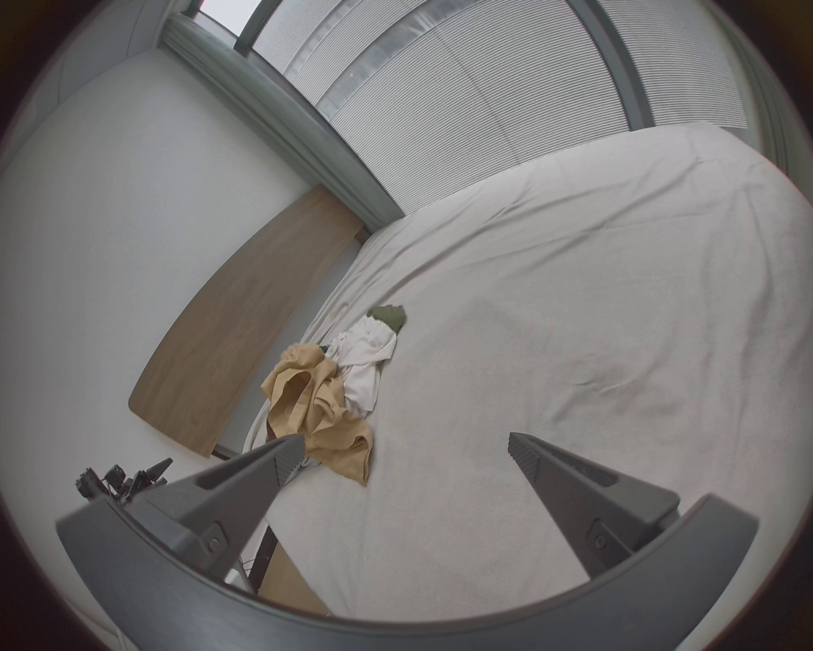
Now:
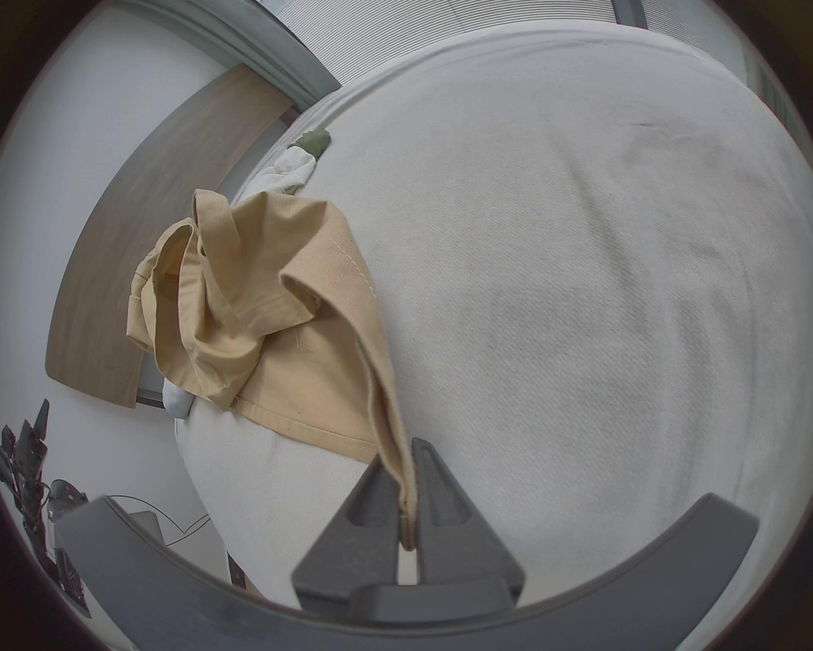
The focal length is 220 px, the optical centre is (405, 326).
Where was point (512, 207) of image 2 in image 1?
[495, 440]
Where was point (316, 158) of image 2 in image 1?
[397, 333]
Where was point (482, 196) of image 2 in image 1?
[485, 429]
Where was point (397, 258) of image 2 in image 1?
[446, 450]
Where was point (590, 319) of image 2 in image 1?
[508, 494]
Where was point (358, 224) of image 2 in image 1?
[428, 420]
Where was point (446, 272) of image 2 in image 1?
[465, 464]
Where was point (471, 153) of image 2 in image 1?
[486, 396]
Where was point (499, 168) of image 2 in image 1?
[495, 413]
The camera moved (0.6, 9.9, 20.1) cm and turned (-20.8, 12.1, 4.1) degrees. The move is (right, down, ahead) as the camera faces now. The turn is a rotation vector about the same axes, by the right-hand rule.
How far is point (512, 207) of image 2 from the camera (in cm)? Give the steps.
Same point in image 1: (495, 440)
Lens distortion: too large to triangulate
Depth by eye ≈ 10.0 cm
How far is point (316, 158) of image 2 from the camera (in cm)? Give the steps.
Same point in image 1: (397, 333)
Lens distortion: too large to triangulate
Depth by eye ≈ 28.0 cm
